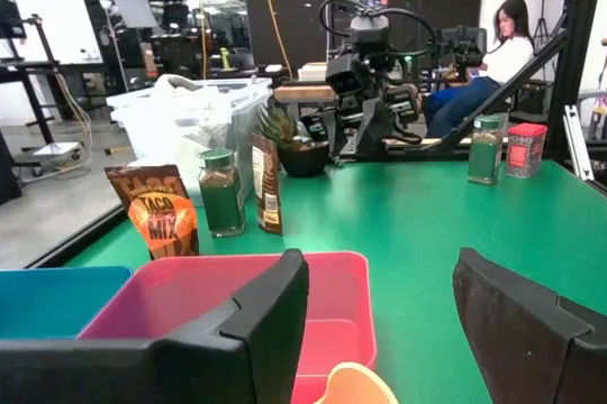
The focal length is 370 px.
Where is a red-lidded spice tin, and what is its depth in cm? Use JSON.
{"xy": [526, 135], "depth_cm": 58.6}
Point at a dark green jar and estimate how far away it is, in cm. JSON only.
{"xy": [219, 180], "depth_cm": 45.2}
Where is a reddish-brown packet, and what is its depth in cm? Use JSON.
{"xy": [148, 186], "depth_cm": 38.5}
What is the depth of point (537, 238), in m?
0.453
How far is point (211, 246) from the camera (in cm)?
46.4
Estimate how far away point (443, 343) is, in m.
0.312
